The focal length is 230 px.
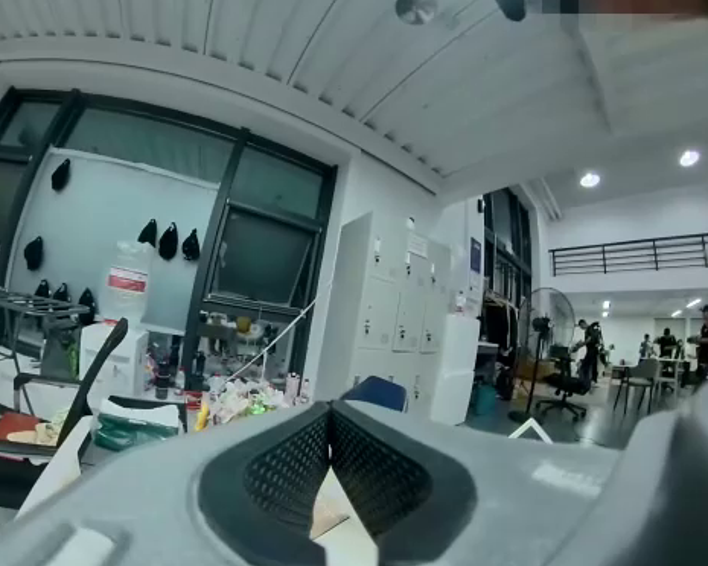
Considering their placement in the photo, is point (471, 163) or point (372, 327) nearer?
point (372, 327)

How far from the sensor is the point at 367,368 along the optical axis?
1.425 meters

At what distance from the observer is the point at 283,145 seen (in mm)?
1924

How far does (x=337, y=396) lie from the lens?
1403 millimetres

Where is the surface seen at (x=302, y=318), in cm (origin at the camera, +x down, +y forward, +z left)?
(31.4, 196.1, 45.2)

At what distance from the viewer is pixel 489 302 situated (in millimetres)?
3087

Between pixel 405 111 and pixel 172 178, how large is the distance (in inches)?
80.81

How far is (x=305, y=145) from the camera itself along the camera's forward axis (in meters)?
1.907

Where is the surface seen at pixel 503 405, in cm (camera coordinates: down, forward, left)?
(158.7, 256.3, -199.0)

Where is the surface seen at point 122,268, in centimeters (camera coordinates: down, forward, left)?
(-8.4, 85.6, 118.9)

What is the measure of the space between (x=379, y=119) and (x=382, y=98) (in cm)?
24.7

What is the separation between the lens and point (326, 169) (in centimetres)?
220.5

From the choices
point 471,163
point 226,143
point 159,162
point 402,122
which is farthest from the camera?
point 471,163

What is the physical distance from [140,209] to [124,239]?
10.60 inches

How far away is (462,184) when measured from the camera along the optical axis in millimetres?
2397

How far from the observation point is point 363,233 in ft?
5.144

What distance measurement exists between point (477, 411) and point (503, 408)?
21.52 inches

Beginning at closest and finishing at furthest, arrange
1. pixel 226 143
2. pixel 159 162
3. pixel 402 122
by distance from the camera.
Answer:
1. pixel 159 162
2. pixel 226 143
3. pixel 402 122

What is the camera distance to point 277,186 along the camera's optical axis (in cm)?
202.8

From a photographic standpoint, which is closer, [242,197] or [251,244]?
[242,197]

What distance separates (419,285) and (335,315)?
66.4 cm

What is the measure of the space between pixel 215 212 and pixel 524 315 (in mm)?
5730
